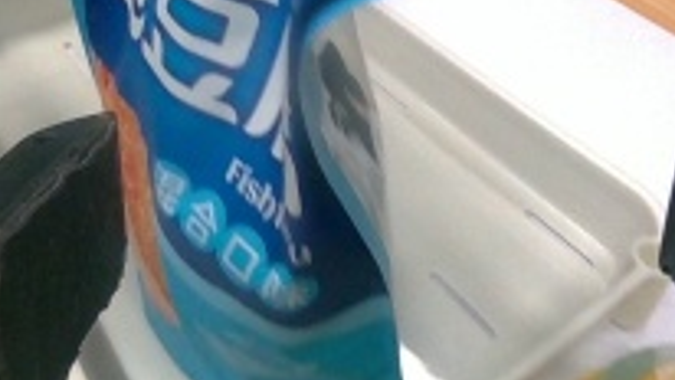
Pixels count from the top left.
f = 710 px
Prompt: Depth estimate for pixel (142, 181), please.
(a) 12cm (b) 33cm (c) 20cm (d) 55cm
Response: (c) 20cm

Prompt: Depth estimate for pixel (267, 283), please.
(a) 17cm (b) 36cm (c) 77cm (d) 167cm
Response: (a) 17cm

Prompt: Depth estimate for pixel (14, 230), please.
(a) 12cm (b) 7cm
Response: (b) 7cm

